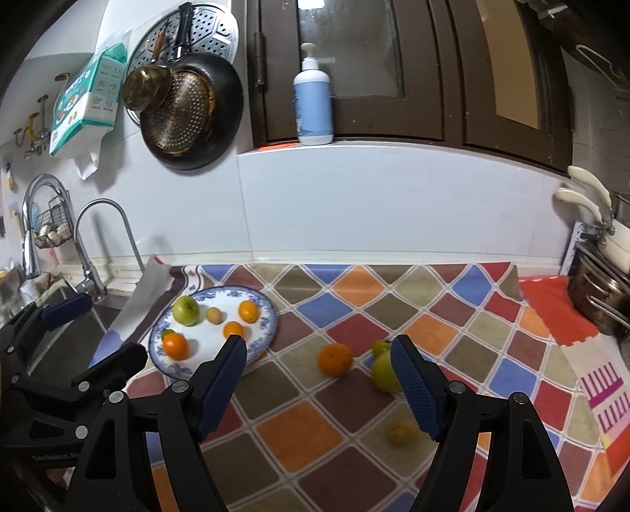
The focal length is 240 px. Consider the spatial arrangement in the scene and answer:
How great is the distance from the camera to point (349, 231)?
414 mm

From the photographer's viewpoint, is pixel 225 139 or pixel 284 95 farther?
pixel 284 95

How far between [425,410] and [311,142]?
0.39m

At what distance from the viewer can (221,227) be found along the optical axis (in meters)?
0.44

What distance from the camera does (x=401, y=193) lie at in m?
0.37

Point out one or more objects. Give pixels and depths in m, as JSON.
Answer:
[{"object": "blue-and-white plate", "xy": [267, 315], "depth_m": 0.366}, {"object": "small yellow fruit", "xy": [401, 433], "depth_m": 0.183}, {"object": "green apple", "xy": [186, 310], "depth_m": 0.342}]

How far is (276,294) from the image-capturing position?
428 mm

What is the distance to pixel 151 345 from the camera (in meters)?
0.30

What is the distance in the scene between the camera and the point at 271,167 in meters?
0.37

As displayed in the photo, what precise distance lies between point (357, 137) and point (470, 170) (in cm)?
20.8

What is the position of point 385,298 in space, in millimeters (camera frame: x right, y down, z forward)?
(113, 47, 400)

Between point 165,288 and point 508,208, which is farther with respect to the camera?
point 165,288

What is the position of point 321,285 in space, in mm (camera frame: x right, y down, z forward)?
(5, 26, 426)

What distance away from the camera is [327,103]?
12.60 inches

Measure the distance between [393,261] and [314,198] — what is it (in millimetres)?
175

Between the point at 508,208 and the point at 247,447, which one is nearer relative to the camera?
the point at 247,447

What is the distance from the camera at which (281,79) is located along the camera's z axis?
1.122ft

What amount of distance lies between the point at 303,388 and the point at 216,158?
0.38m
